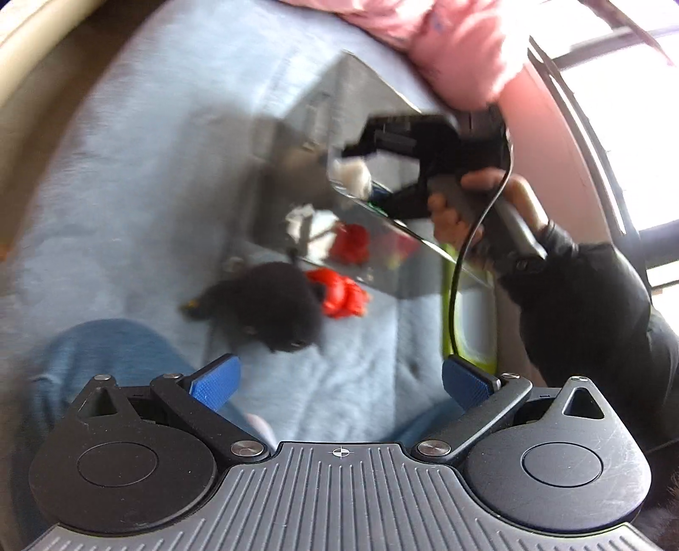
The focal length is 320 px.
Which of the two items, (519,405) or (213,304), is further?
(213,304)

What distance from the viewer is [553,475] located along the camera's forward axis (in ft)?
0.148

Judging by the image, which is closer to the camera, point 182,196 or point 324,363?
point 182,196

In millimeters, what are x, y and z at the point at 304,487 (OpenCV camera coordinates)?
(-6, 39, 51)

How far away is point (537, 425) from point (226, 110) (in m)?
0.450

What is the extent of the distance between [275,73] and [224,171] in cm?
23.7

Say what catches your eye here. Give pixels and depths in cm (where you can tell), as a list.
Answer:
- light blue fleece cover [127,190]: 26.6 cm
- shiny metal box [306,126]
- black fuzzy toy [271,305]: 30.1 cm
- red plastic toy [339,292]: 37.2 cm

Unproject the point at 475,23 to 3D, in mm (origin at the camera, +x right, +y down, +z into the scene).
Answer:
(338, -637, 542)

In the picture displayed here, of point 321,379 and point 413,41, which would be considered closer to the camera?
point 321,379

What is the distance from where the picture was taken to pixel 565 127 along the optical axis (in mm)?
612

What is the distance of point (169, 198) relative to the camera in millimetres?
299

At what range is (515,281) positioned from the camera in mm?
275

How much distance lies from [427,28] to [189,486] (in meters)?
0.906

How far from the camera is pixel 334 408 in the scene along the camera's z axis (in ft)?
1.305

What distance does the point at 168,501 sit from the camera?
0.041 meters

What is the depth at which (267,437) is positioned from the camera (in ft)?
1.045

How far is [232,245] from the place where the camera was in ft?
1.137

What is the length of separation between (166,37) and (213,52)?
0.082m
